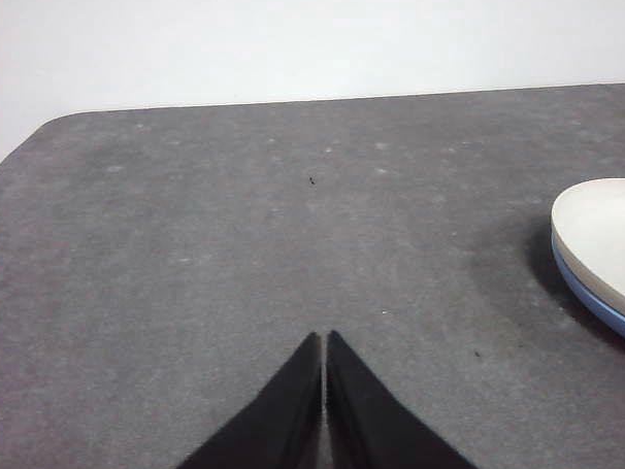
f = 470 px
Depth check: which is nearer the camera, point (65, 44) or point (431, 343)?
point (431, 343)
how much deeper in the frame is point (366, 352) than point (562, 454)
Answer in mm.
59 mm
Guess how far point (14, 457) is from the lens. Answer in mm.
230 mm
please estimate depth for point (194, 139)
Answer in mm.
588 mm
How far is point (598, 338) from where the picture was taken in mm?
283 mm
